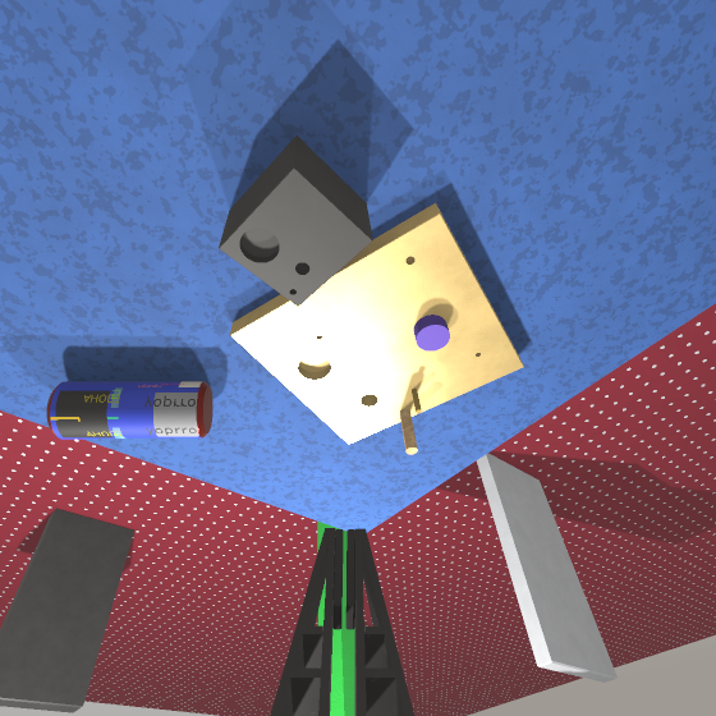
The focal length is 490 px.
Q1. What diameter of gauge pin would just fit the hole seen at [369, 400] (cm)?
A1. 1.7 cm

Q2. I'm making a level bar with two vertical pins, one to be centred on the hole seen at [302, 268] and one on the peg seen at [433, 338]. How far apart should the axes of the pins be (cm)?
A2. 13.6 cm

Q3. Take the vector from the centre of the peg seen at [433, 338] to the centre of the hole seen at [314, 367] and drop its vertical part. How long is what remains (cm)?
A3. 11.1 cm

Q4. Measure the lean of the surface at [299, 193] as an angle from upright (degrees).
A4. 90 degrees

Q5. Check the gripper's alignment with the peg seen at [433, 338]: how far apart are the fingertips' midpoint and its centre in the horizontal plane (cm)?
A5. 16.3 cm

